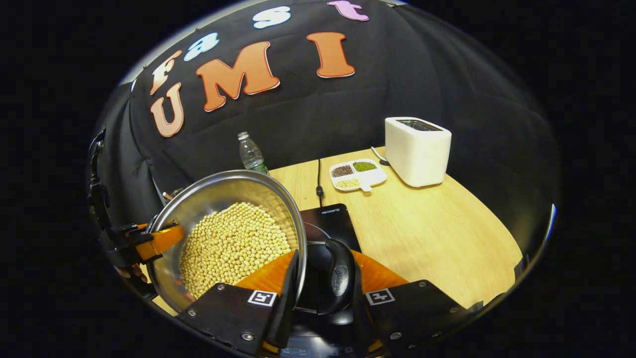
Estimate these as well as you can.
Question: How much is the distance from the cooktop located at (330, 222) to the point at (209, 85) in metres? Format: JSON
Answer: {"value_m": 0.771}

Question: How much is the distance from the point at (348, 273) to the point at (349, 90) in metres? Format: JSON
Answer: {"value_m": 0.683}

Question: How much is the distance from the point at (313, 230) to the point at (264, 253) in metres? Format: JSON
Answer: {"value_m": 0.095}

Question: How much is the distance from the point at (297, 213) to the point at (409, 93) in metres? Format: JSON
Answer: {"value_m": 0.743}

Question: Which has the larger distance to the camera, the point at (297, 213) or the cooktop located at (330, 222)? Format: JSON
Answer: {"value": "cooktop located at (330, 222)"}

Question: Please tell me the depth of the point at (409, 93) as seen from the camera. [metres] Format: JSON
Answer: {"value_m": 0.522}

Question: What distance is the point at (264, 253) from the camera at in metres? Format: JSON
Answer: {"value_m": 0.180}

